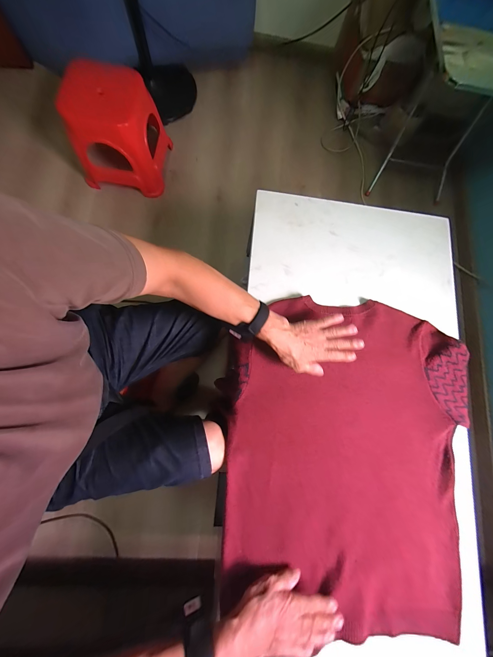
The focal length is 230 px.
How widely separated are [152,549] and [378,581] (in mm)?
685

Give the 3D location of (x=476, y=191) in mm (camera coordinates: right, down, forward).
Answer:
(1005, -601, 1019)

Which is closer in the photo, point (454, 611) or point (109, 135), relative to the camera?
point (454, 611)

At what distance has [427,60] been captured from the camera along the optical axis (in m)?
0.985

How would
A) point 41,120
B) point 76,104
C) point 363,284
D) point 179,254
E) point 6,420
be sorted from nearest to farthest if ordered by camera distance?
point 6,420, point 179,254, point 363,284, point 76,104, point 41,120

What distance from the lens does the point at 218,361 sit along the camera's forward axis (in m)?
0.923

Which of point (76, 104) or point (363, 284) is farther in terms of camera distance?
point (76, 104)

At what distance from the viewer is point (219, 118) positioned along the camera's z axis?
46.72 inches

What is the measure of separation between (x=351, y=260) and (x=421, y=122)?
3.588 ft

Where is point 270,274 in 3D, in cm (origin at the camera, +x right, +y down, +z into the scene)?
(5.4, -12.1, 52.4)

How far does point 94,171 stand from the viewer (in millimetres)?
889

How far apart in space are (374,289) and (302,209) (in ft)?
0.832

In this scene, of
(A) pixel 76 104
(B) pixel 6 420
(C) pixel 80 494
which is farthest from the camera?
(A) pixel 76 104

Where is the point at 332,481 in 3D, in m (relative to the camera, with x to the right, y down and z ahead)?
(0.168, 0.297, 0.453)

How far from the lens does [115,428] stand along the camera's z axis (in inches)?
17.21

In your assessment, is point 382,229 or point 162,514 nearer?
point 382,229

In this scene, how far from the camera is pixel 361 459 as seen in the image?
464 millimetres

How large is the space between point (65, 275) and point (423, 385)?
63.6cm

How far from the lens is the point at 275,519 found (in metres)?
0.433

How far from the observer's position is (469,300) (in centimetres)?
104.6

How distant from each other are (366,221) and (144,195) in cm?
88.0

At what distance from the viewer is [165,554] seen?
2.455ft

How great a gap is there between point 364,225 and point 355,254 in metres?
0.076
